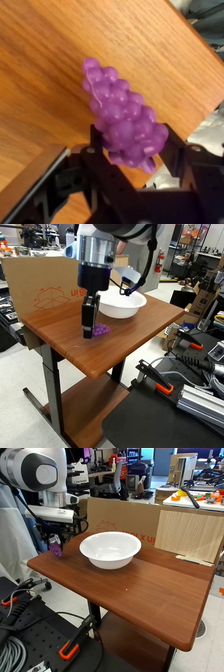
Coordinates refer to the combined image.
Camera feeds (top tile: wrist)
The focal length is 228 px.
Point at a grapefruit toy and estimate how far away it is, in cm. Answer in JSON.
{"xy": [123, 118], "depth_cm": 14.4}
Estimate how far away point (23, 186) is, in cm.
9.5
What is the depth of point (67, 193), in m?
0.116
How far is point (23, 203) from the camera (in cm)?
8.6
